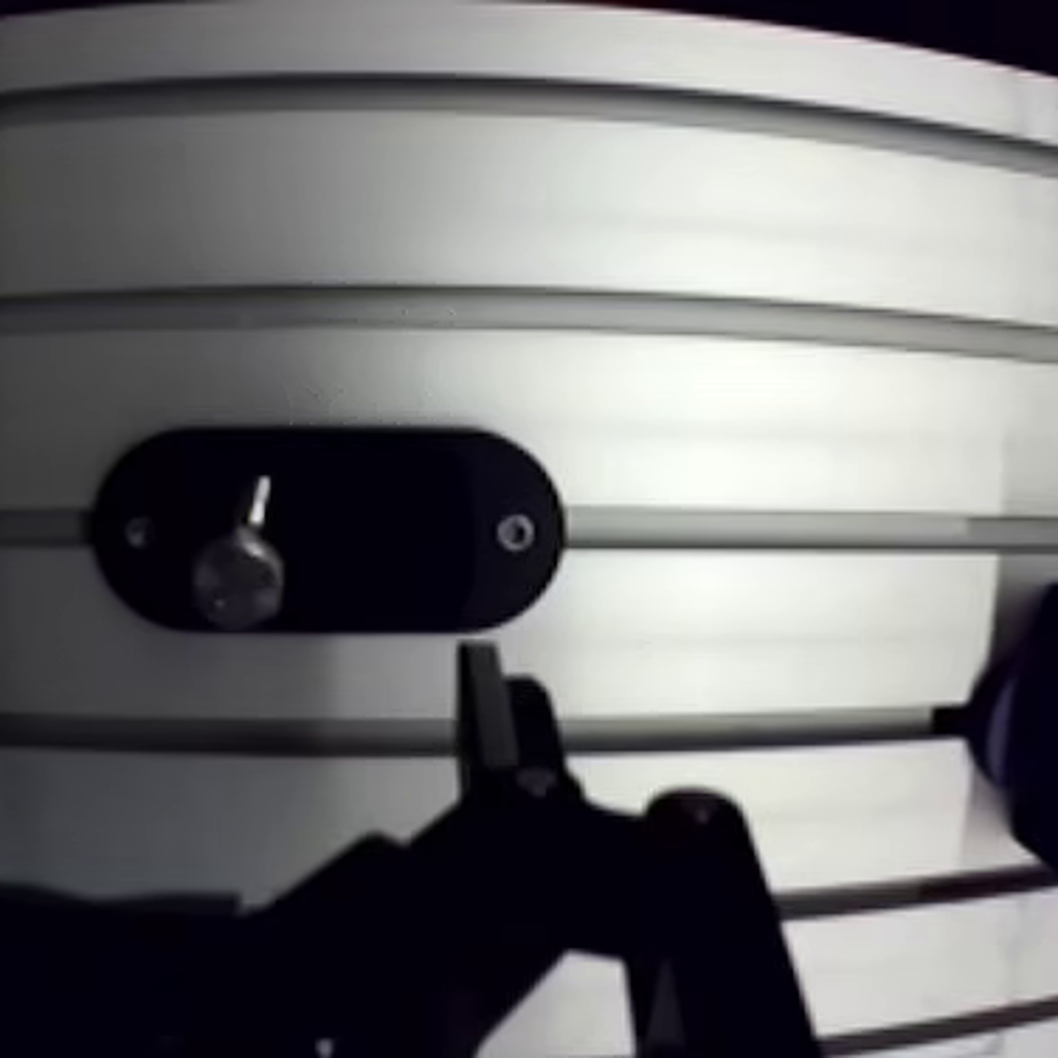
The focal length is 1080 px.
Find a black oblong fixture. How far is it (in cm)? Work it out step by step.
Position in the image: (395, 505)
Edge pixels: (85, 530), (564, 530)
Size in pixels = 564 - 85 = 479 px
Real size ≈ 10.5 cm
Distance = focal length × real size / size in pixels = 1080 × 10.5 / 479 = 23.7 cm
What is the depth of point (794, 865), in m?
0.26
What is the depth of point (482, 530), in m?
0.23
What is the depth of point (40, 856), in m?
0.26
